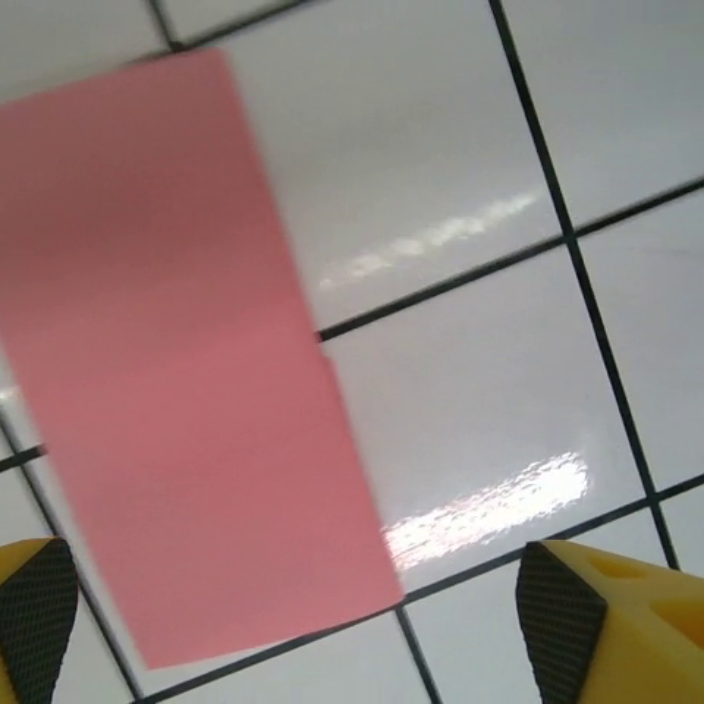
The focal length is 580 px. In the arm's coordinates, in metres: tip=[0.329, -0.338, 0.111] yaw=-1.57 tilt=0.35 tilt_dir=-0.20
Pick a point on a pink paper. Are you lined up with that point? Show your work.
Pink paper: at (112, 213)
Going straight down, the gripper lands at: (271, 418)
Error right in the picture: about -0.050 m
Error up in the picture: about 0.068 m
Picture right, in the arm's axes = (cos(yaw), sin(yaw)) = (cos(-1.57), sin(-1.57)) = (0.001, -1.000)
Picture up, in the arm's axes = (-sin(yaw), cos(yaw)) = (1.000, 0.001)
Move = error right * picture right + error up * picture up = -0.050 * (0.001, -1.000) + 0.068 * (1.000, 0.001) = (0.068, 0.050) m
New position = tip + move = (0.329, -0.338) + (0.068, 0.050) = (0.397, -0.288) m
Distance to move = sqrt(0.068^2 + 0.050^2) = 0.084 m
Lined up (within 0.02 m)? 0.084 >= 0.02, so no
